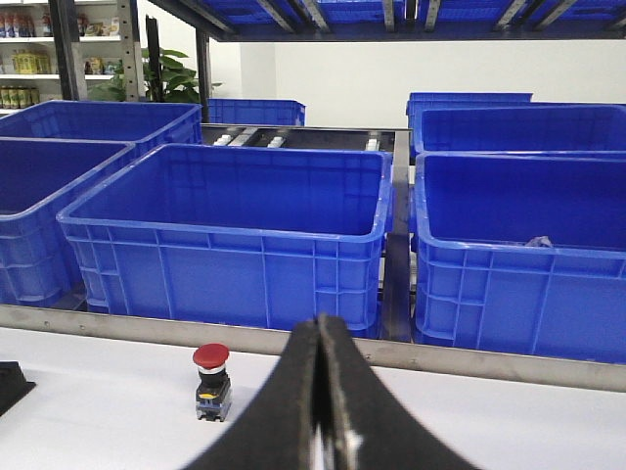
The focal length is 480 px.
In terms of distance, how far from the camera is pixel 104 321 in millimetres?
677

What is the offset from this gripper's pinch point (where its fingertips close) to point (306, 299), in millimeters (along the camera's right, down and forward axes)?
(-7, 64, 495)

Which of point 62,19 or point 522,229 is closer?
point 522,229

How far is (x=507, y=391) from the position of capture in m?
0.569

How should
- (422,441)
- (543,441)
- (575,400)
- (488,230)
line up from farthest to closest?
(488,230) > (575,400) > (543,441) > (422,441)

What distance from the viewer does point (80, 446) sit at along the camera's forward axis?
49.2 cm

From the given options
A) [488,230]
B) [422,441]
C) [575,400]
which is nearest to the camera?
[422,441]

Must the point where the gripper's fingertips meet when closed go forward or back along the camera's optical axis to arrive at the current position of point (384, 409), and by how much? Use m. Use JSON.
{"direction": "back", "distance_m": 0.041}

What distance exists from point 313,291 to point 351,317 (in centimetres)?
6.0

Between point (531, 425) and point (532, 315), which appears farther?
point (532, 315)

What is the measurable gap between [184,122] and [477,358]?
2.587 ft

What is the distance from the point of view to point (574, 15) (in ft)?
6.556

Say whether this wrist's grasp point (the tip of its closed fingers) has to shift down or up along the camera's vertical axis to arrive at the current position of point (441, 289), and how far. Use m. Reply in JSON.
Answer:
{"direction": "down", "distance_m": 0.045}

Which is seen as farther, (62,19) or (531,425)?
(62,19)

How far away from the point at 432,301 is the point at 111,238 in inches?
16.16

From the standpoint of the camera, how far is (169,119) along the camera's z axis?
1.202 m

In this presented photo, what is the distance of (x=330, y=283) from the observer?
0.593 m

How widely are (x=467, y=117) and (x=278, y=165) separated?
47.1 centimetres

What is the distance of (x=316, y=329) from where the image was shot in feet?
0.347

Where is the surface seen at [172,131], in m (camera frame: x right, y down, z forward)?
(-0.291, -0.195, 1.025)

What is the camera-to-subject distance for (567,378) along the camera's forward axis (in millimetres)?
576

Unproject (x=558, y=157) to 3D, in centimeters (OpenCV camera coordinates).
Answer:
(39.7, -10.6, 77.5)

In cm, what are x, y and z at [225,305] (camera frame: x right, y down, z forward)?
(-11.3, 10.9, 64.2)

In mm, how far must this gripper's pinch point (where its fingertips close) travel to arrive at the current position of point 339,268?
465

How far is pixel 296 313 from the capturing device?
0.626 metres

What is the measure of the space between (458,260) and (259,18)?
2001mm

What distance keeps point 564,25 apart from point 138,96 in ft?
5.893
